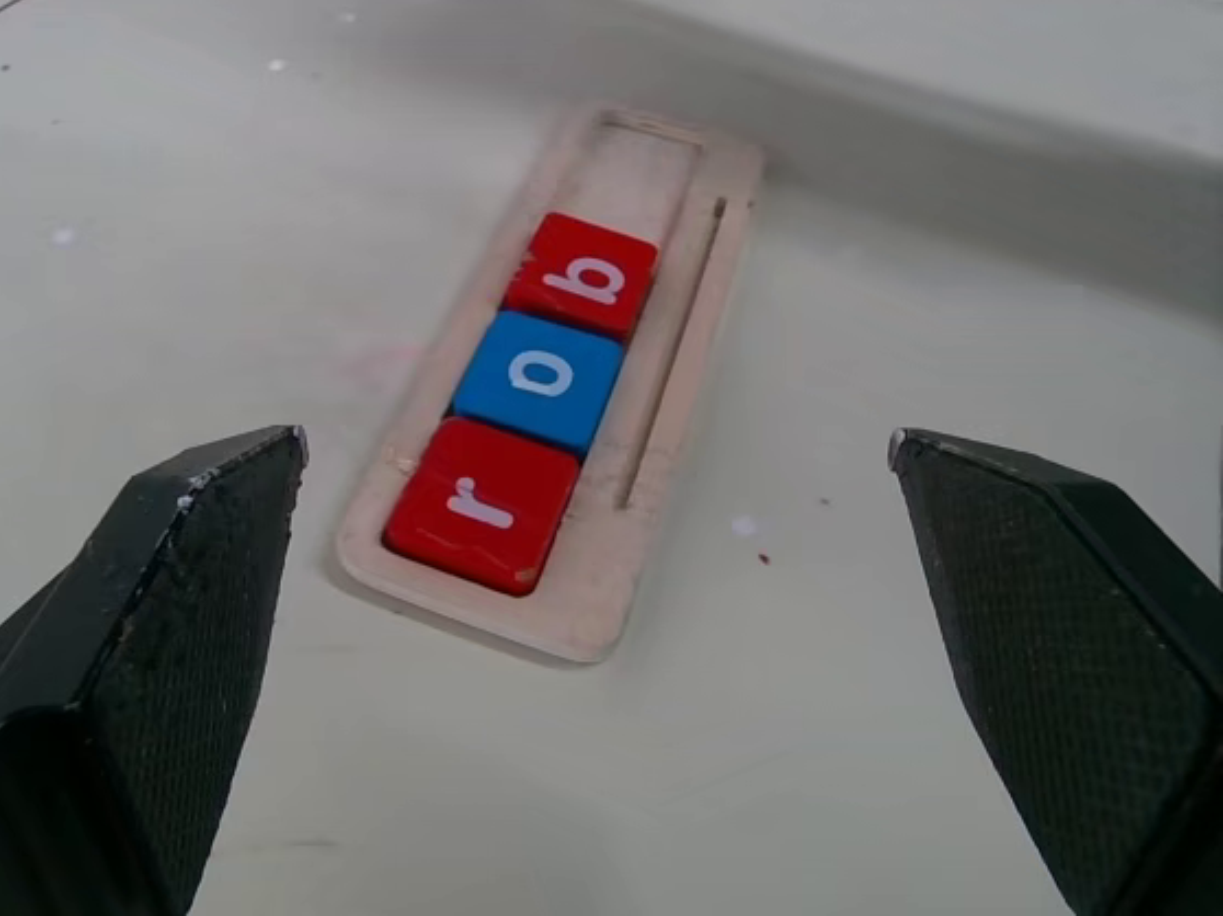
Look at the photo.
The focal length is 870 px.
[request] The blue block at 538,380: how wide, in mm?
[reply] Close to 31 millimeters.
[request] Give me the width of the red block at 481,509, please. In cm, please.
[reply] Looks like 3.1 centimeters.
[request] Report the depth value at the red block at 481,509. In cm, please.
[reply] Depth: 17.3 centimeters.
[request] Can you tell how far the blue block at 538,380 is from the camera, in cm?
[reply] Roughly 19.2 centimeters from the viewpoint.
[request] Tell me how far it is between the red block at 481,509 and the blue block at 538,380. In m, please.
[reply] About 0.035 meters, straight-line.
